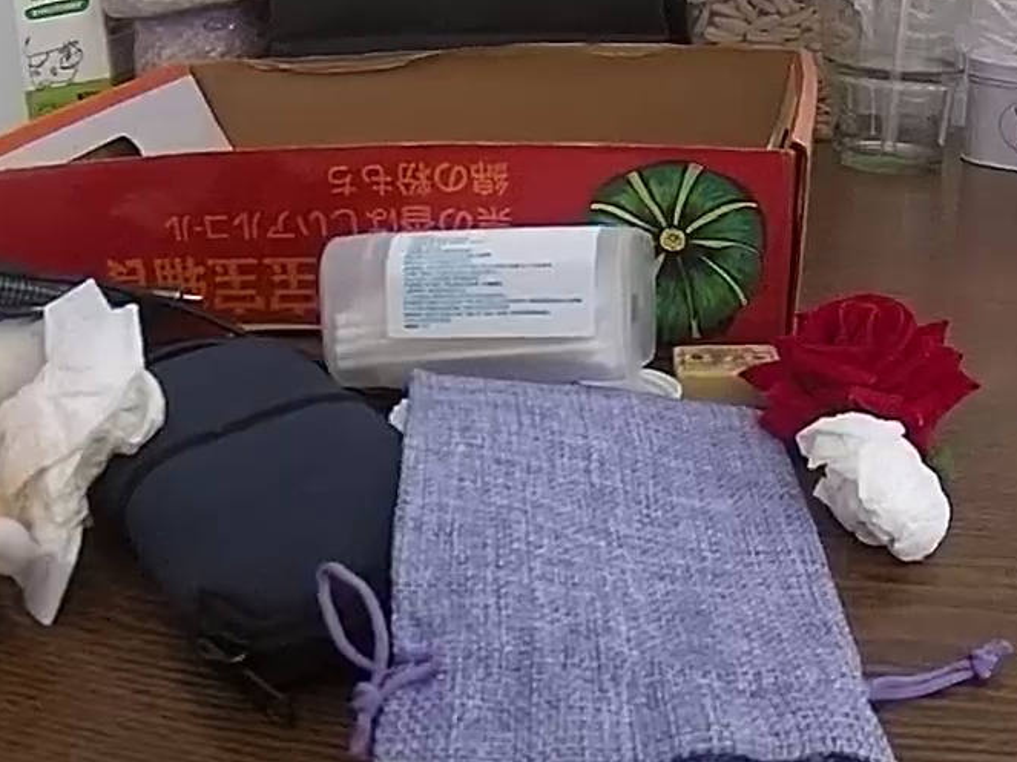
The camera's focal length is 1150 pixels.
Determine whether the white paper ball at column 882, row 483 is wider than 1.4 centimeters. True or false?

true

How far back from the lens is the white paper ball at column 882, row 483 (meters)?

~0.256 meters

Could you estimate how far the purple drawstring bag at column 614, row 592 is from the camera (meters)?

~0.227 meters

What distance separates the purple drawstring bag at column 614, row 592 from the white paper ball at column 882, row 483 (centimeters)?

~7.2 centimeters

